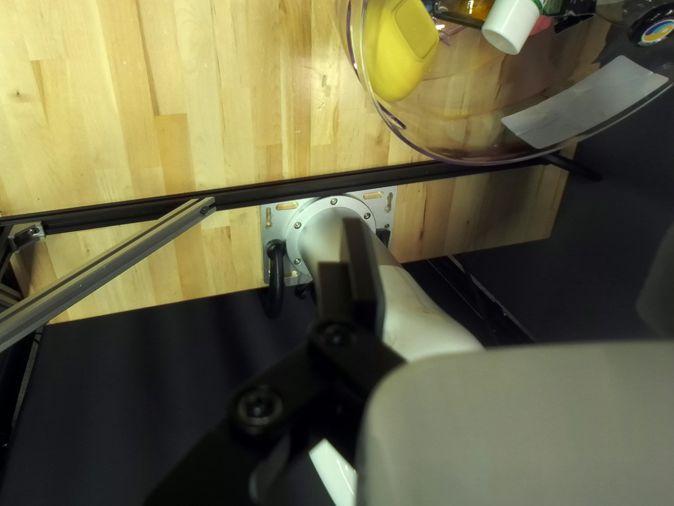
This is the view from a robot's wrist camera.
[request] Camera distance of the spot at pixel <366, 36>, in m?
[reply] 0.409 metres.
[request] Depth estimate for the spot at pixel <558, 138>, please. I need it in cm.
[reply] 44.9 centimetres.
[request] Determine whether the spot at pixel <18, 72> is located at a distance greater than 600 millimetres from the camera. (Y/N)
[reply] N.
